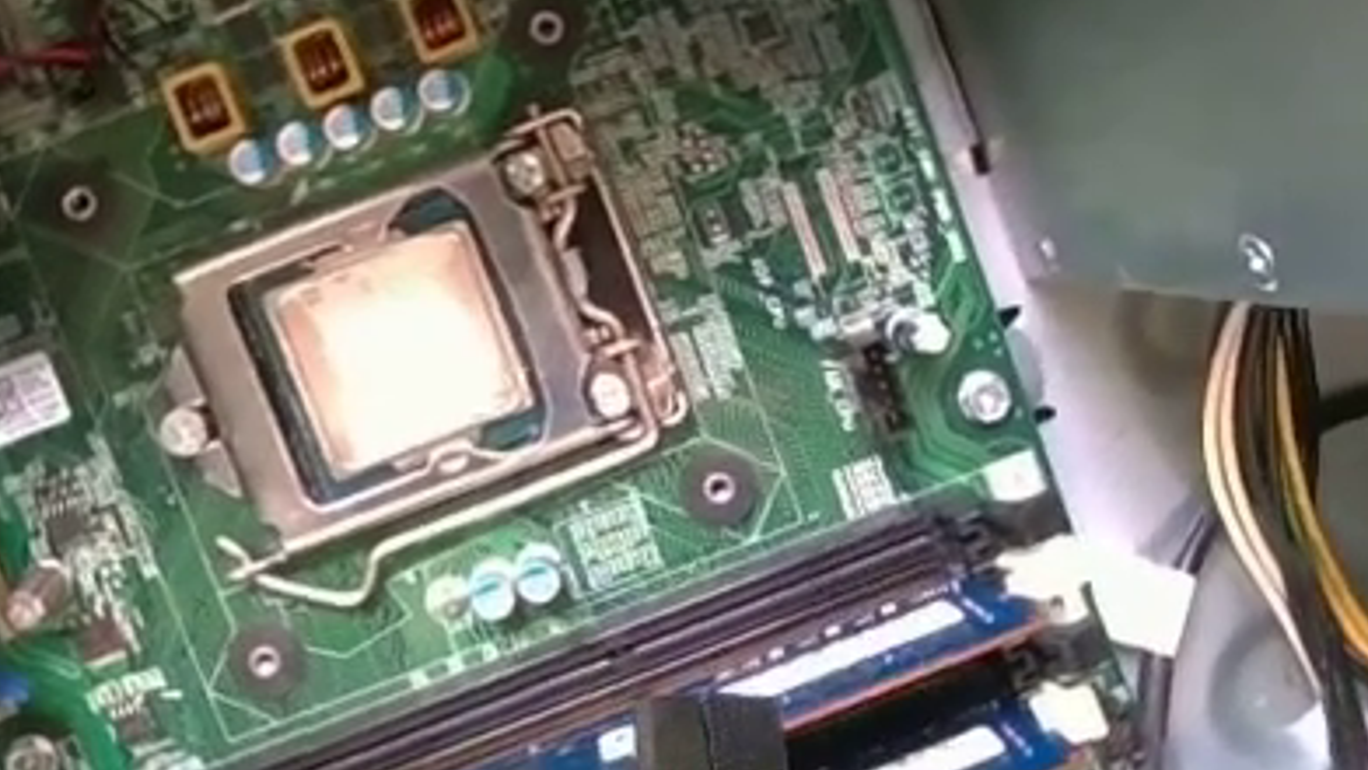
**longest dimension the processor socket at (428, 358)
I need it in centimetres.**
Around 7.3 cm long.

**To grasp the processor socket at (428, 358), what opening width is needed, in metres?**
About 0.051 m, judging by the image.

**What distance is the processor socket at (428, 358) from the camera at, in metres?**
Approximately 0.207 m.

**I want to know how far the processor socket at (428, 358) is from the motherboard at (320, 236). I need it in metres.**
Just about 0.024 m.

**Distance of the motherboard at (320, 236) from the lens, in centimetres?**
I'd say 20.6 cm.

